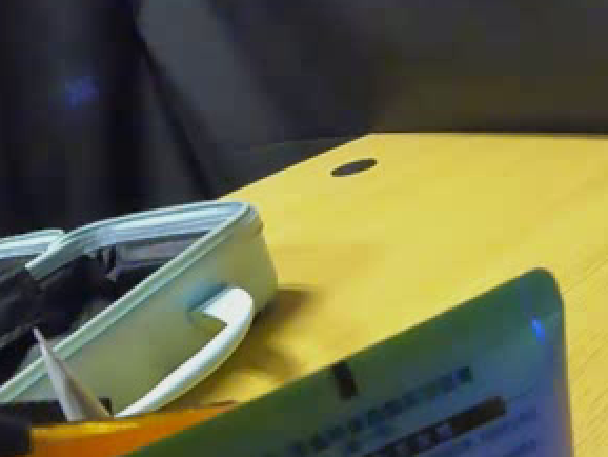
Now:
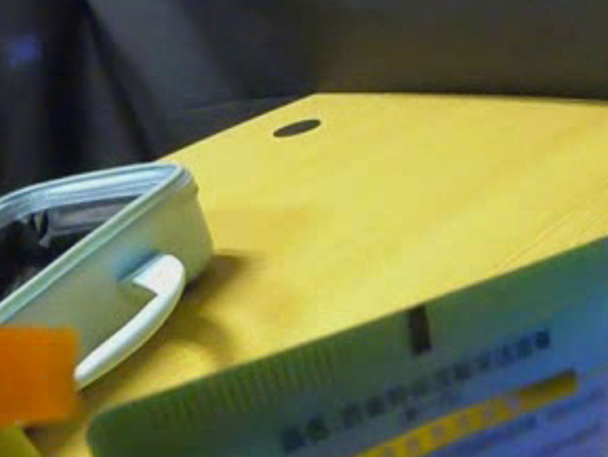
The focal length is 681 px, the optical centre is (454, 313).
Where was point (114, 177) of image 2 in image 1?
[180, 214]
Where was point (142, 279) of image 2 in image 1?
[211, 310]
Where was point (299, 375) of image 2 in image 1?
moved
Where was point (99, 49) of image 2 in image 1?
[156, 86]
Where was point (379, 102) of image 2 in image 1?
[434, 140]
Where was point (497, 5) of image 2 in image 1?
[545, 43]
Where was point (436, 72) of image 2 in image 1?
[489, 110]
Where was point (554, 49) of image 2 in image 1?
[602, 85]
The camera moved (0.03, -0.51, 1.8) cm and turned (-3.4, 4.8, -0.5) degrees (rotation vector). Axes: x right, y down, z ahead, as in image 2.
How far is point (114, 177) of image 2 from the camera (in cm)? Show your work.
Match in image 1: (180, 214)
Lens distortion: too large to triangulate
Estimated depth ≈ 44.1 cm
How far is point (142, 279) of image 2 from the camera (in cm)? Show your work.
Match in image 1: (211, 310)
Lens distortion: too large to triangulate
Estimated depth ≈ 36.0 cm
